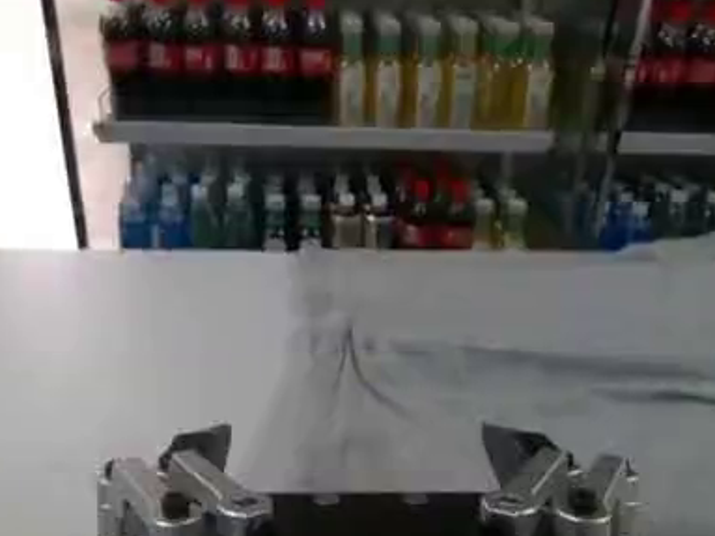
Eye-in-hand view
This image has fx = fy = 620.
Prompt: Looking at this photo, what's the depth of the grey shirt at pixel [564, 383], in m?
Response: I'd estimate 0.348 metres.

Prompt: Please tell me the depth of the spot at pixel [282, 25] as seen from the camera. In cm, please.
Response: The camera is 114.1 centimetres from the spot at pixel [282, 25].

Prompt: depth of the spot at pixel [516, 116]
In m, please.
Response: 1.242 metres, roughly.

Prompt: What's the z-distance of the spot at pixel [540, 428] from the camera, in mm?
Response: Estimated at 310 millimetres.

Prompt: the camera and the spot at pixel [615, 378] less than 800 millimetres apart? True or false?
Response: true

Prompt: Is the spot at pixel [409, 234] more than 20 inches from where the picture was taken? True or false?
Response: true

